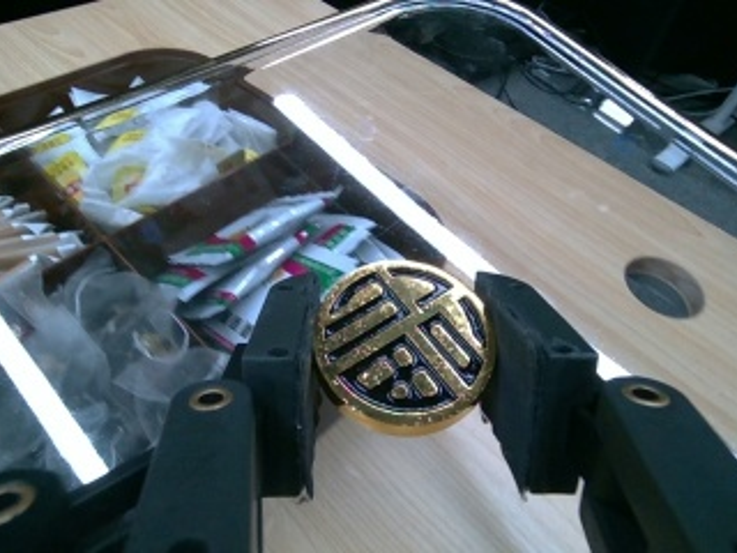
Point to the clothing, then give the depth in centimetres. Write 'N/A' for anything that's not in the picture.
N/A
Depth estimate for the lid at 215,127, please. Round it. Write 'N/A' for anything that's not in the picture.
Approximately 30 cm.
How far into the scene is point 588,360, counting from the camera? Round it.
Approximately 7 cm.
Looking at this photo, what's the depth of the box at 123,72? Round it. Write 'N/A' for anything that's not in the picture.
Approximately 32 cm.
